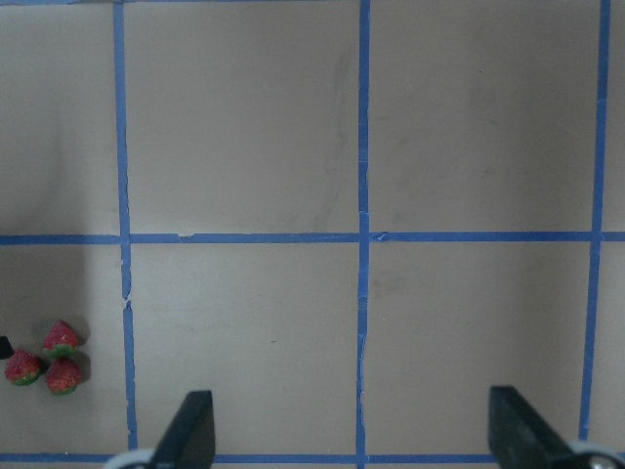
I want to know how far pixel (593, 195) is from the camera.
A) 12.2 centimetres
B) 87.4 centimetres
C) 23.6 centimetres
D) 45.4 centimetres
D
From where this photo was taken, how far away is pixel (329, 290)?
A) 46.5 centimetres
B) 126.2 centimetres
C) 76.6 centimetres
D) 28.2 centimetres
A
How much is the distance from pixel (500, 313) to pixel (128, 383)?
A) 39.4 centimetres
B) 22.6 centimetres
A
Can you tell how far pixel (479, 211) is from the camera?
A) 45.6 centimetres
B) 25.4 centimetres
A
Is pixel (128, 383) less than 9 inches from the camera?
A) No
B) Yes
A
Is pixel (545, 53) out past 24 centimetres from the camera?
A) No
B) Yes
B
